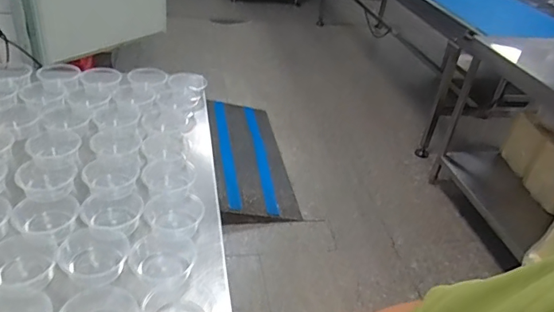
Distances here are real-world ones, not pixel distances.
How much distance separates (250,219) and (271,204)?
122mm

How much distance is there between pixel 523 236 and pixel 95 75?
1.592 metres

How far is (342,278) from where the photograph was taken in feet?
5.870

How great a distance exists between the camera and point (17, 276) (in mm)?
709

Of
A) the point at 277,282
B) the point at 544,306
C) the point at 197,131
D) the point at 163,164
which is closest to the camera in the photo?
the point at 544,306

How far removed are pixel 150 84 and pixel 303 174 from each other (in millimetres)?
1031

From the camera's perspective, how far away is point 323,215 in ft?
6.752

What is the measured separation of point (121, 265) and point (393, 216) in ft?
5.003

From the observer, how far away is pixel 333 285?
1.762 metres

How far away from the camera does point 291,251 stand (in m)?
1.854

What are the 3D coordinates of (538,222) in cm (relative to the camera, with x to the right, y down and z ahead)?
(103.5, 26.5, 181.5)

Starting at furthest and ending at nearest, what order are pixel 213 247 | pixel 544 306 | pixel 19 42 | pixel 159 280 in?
pixel 19 42 > pixel 213 247 > pixel 159 280 > pixel 544 306

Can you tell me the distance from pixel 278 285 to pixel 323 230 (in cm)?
33.7

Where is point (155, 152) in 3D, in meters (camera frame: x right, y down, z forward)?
(-0.259, -0.008, 0.976)

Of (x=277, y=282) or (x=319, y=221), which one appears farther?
(x=319, y=221)

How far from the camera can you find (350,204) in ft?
6.649

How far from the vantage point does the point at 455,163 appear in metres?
2.201

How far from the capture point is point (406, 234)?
6.640 ft

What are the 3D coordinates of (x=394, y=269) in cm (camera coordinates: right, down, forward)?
(48.6, 46.9, 188.6)

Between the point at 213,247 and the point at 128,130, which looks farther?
the point at 128,130

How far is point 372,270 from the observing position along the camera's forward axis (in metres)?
1.839

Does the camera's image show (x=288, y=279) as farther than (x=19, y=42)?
No

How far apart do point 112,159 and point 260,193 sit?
3.730 ft
